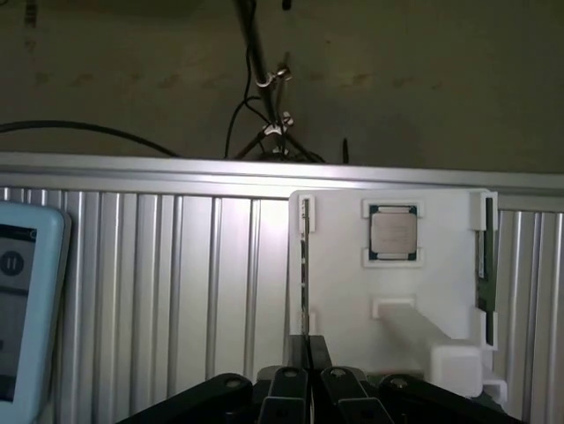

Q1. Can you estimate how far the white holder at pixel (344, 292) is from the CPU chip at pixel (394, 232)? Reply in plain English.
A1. Approximately 7.6 centimetres.

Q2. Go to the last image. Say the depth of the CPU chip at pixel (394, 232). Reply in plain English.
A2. The camera is 32.7 centimetres from the CPU chip at pixel (394, 232).

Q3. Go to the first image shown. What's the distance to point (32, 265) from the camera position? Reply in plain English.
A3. Depth: 32.3 centimetres.

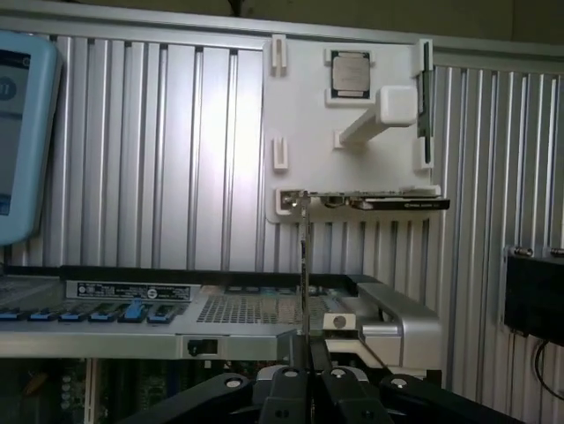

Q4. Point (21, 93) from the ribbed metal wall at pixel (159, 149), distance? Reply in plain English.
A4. They're about 14.0 centimetres apart.

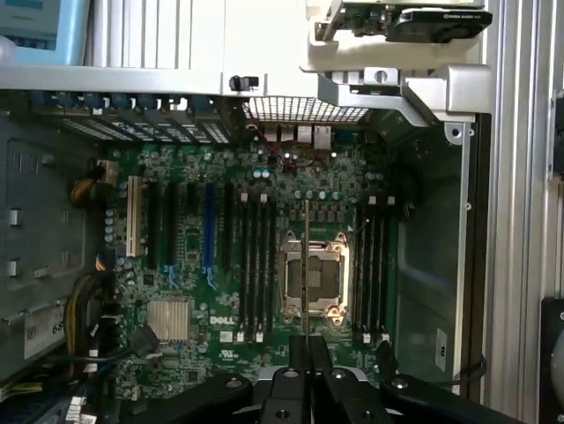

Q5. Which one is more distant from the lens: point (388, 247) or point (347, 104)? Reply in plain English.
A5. Point (388, 247) is the farther one.

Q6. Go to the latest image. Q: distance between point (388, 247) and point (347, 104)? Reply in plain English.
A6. Straight line: 19.3 centimetres.

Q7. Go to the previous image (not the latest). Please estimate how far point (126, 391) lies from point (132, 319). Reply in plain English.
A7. Looks like 18.5 centimetres.

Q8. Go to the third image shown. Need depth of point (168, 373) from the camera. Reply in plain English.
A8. I'd say 38.5 centimetres.

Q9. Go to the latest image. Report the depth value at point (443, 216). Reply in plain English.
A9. Close to 27.6 centimetres.

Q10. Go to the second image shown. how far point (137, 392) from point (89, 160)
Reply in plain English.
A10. Somewhere around 26.1 centimetres.

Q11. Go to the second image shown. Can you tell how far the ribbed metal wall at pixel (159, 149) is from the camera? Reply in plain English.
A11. Roughly 39.1 centimetres from the viewpoint.

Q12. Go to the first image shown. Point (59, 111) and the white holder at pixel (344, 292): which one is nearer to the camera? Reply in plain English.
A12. Going with the white holder at pixel (344, 292).

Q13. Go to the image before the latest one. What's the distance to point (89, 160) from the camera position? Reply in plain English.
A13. Its depth is about 38.5 centimetres.

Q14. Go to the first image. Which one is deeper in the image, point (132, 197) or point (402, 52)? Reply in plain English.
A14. Point (402, 52) is further.

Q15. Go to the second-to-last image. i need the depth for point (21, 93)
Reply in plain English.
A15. Depth: 34.5 centimetres.

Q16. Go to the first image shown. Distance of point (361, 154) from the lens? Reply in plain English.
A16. Its depth is about 118.0 centimetres.

